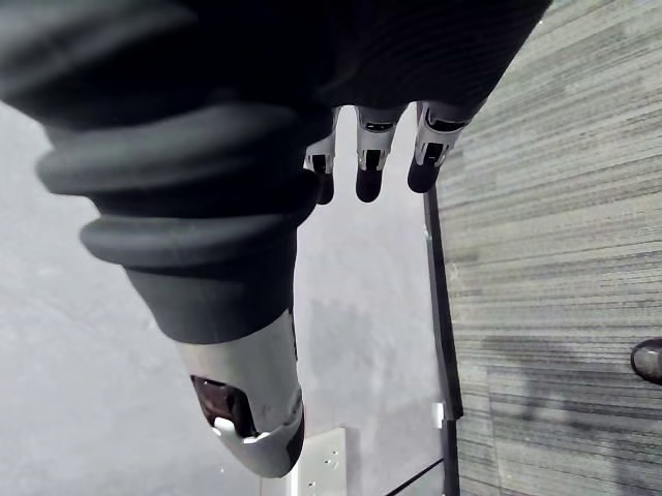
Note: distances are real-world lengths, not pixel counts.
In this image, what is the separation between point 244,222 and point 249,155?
0.035 ft

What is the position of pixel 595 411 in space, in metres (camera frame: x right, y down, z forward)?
(0.410, 0.232, 0.463)

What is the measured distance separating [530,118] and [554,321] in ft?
1.222

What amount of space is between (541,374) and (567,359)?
4.7cm

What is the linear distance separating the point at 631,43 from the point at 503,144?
9.09 inches

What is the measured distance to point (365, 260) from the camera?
0.462 meters

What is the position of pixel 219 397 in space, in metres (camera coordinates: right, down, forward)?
(-0.021, 0.028, 0.063)

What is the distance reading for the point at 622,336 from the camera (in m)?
0.457

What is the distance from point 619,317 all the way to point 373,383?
383 millimetres

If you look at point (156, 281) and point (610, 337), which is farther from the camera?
point (610, 337)

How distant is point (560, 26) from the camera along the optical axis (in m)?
0.569

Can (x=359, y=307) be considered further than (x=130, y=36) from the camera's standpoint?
Yes

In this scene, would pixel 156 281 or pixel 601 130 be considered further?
pixel 601 130

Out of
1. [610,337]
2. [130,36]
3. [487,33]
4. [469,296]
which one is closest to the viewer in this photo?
[130,36]

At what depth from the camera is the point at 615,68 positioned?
502mm

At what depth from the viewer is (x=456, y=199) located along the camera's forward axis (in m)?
0.654

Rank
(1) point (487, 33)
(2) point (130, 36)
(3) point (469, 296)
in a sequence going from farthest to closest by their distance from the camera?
(3) point (469, 296), (1) point (487, 33), (2) point (130, 36)

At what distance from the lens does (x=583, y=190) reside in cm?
51.2

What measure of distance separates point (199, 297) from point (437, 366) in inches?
23.34

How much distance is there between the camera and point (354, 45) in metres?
0.050

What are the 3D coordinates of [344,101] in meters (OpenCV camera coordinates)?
(0.005, -0.033, 0.067)

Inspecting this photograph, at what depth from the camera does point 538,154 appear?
56.5 centimetres

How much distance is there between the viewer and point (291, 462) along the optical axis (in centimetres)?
7.9
